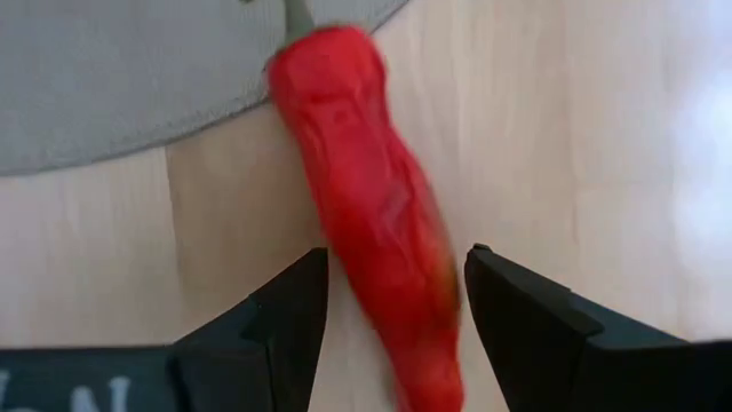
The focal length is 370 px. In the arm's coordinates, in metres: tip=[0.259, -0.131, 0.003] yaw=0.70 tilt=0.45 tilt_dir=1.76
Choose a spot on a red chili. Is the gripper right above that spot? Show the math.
Red chili: pixel (372, 218)
Where the gripper would land: (401, 268)
Error right in the image ≈ -0.011 m
Error up in the image ≈ 0.015 m
Image right, in the arm's axes = (cos(yaw), sin(yaw)) = (cos(0.70), sin(0.70)) = (0.765, 0.644)
Image up, in the arm's axes = (-sin(yaw), cos(yaw)) = (-0.644, 0.765)
Move = error right × image right + error up × image up = -0.011 × (0.765, 0.644) + 0.015 × (-0.644, 0.765) = (-0.018, 0.004) m
New position = tip + move = (0.259, -0.131) + (-0.018, 0.004) = (0.241, -0.127) m
Distance to move = √((-0.018)² + 0.004²) = 0.018 m
Lined up (within 0.02 m)? 0.018 < 0.02, so yes
